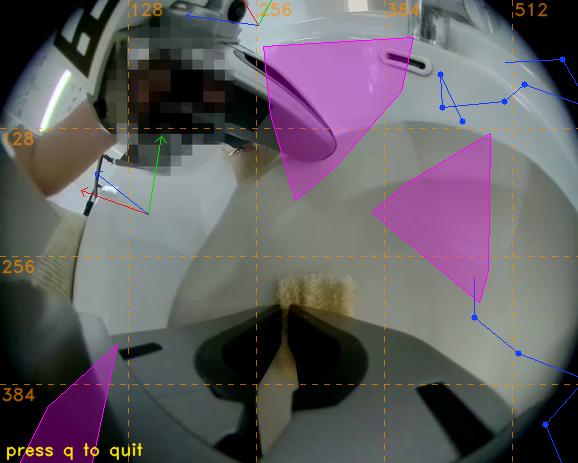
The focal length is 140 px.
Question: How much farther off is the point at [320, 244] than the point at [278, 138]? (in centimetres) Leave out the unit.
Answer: 5.0

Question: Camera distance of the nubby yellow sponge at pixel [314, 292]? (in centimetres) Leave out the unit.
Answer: 11.8

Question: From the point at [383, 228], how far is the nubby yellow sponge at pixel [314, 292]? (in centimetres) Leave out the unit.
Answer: 8.5

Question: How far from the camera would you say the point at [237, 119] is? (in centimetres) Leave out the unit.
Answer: 4.8

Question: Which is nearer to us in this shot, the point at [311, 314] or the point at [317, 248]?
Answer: point at [311, 314]

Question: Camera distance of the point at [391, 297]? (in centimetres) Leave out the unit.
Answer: 9.4

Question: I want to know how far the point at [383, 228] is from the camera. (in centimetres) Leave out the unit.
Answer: 10.7

